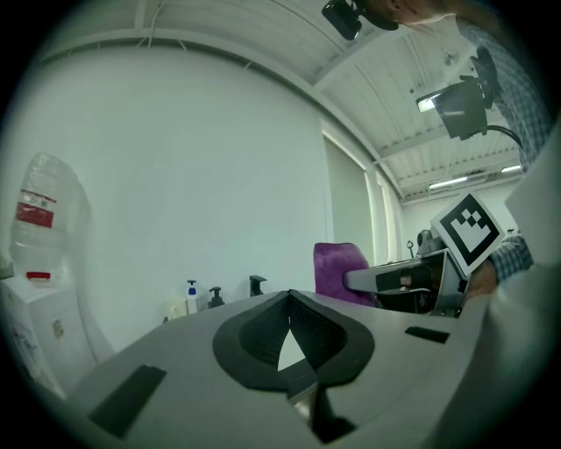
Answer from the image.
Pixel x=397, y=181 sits 270.0 centimeters from the camera.
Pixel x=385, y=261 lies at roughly 208.6 centimeters from the camera.
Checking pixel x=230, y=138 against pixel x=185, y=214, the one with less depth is pixel x=185, y=214.
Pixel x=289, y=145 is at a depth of 94.8 centimeters.
